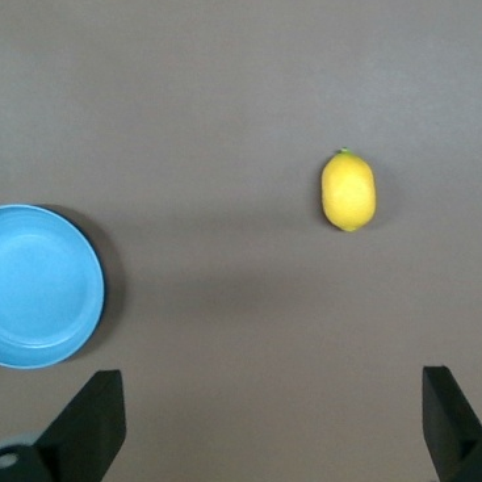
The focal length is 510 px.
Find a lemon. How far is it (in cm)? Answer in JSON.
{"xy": [347, 174], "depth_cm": 54.8}
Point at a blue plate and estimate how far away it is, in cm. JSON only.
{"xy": [20, 269], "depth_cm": 61.7}
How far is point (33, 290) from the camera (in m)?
0.62
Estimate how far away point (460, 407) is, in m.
0.12
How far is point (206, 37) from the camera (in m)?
0.60
